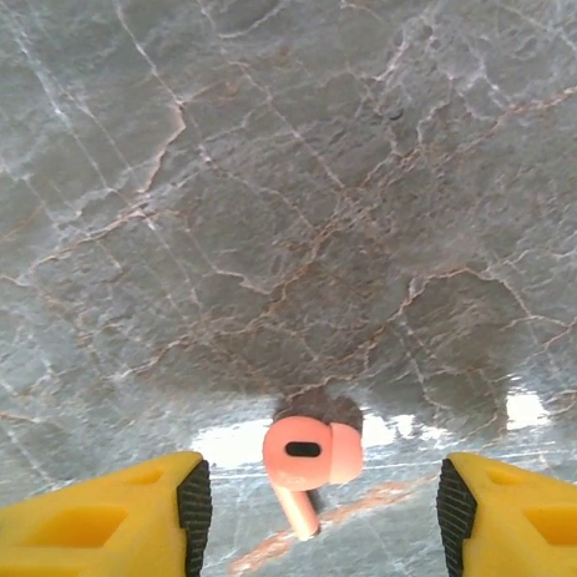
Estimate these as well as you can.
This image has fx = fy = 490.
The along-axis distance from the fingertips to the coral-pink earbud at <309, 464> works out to 6mm.
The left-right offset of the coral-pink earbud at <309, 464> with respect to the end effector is 3mm to the left.
